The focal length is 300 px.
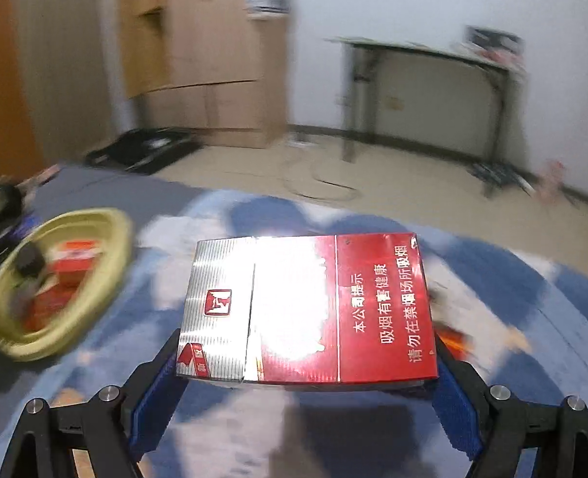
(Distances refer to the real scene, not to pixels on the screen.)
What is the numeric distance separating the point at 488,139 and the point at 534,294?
1.765m

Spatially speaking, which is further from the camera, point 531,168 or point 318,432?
point 531,168

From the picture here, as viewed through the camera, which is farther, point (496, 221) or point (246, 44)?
point (246, 44)

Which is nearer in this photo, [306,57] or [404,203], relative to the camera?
[404,203]

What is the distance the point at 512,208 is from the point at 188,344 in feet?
5.449

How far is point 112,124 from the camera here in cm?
196.8

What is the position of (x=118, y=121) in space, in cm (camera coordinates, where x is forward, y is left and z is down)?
(201.3, 142.7, -96.6)

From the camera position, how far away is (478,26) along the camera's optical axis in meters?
1.169

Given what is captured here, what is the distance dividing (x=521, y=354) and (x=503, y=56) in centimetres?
132.3

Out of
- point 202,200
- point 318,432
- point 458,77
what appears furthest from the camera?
point 458,77

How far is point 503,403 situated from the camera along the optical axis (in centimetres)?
5.6

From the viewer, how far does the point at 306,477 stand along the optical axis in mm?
150

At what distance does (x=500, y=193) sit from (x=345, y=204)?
3.048 ft

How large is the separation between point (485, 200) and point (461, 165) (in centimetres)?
44.0

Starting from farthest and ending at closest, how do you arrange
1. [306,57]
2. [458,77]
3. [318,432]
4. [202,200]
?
[306,57], [458,77], [202,200], [318,432]

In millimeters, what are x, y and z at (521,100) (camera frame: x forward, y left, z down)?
(1297, -1369, -864)

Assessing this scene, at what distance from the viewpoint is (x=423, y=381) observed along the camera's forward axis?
0.255ft

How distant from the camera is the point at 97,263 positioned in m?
0.308

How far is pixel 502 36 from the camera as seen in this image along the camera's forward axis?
3.436 feet

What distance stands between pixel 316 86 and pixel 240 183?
0.955 m

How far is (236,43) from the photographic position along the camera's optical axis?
1505mm

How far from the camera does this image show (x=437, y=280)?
271 millimetres

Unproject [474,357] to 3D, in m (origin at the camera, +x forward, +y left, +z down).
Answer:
(0.202, -0.149, 0.097)
